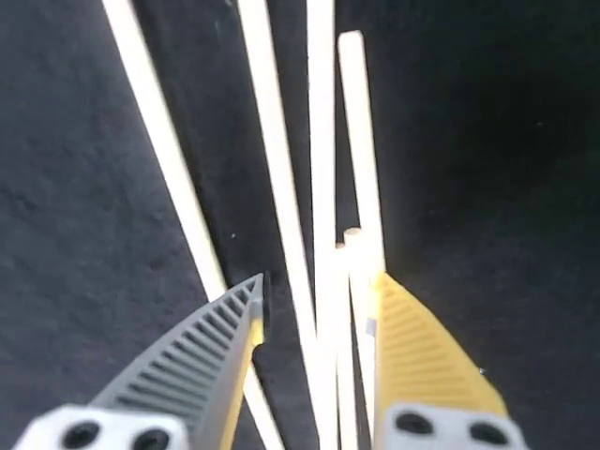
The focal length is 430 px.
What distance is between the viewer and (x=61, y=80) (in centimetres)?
10.3

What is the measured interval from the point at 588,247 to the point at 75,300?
155 mm

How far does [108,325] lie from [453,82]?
0.125 m

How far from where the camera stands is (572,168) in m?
0.111

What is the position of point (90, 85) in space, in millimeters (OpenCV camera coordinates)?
(-48, -32, 103)

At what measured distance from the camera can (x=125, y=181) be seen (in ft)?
0.379

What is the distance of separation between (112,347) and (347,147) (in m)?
0.104

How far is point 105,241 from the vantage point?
125 mm

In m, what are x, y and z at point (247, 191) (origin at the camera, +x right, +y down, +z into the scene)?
(-0.011, -0.008, 0.116)

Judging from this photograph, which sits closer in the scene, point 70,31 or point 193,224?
point 70,31

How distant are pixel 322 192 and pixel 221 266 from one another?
4.0cm

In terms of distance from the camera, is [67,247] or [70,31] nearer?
[70,31]

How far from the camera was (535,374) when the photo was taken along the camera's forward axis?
0.147 metres

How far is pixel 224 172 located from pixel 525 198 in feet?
0.266

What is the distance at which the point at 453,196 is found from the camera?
0.114 meters

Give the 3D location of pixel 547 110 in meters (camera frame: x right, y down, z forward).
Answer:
(0.063, -0.027, 0.104)

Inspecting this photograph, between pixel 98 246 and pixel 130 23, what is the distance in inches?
2.48

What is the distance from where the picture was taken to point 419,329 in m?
0.101

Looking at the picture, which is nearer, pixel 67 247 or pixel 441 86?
pixel 441 86

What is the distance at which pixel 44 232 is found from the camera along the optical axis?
123mm

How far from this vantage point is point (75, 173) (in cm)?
11.4
